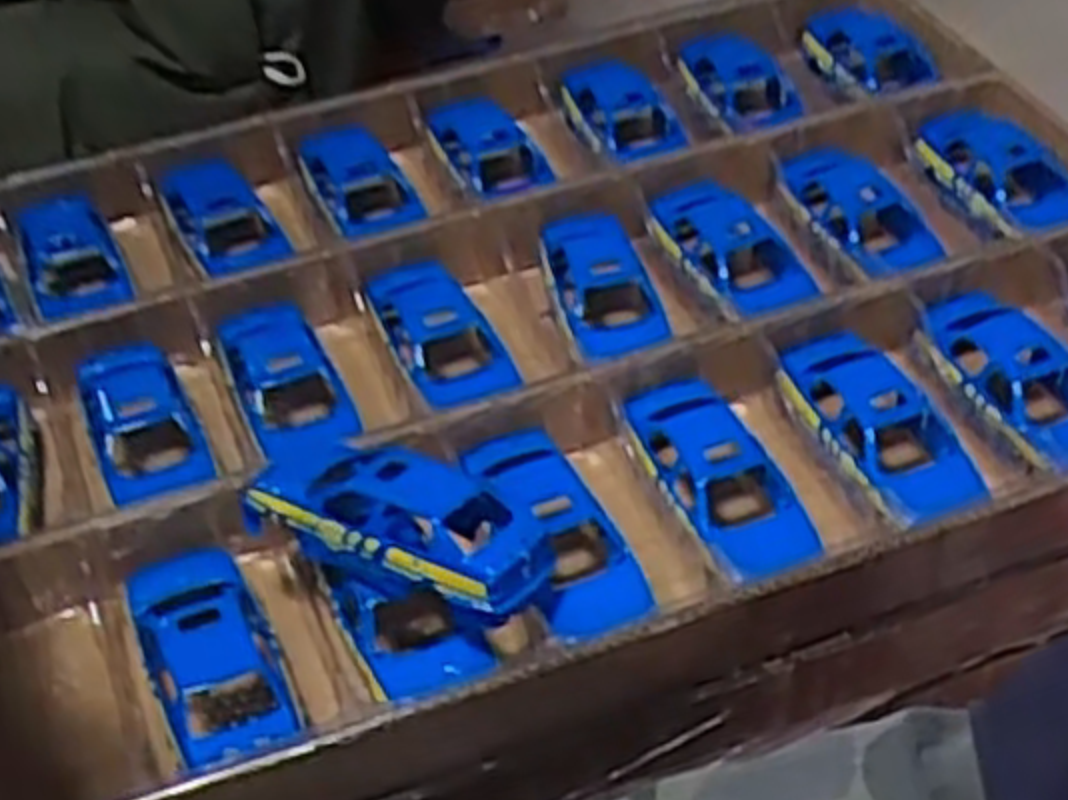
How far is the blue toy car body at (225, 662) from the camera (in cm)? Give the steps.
Edge pixels: (178, 555), (248, 759)
Actual size ~ 8.7 cm
Size in the image = sqrt((248 - 178)**2 + (759 - 555)**2) = 216 px
Focal length ~ 1390 px
Distance from the camera = focal length * actual size / size in the image = 1390 * 8.7 / 216 = 56.0 cm
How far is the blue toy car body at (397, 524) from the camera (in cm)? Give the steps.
Edge pixels: (251, 481), (549, 580)
Actual size ~ 13.0 cm
Size in the image = sqrt((549 - 251)**2 + (580 - 481)**2) = 314 px
Distance from the camera = focal length * actual size / size in the image = 1390 * 13.0 / 314 = 57.5 cm
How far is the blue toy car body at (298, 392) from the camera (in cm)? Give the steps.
Edge pixels: (255, 310), (316, 445)
Actual size ~ 7.3 cm
Size in the image = sqrt((316 - 255)**2 + (445 - 310)**2) = 148 px
Distance from the camera = focal length * actual size / size in the image = 1390 * 7.3 / 148 = 68.6 cm
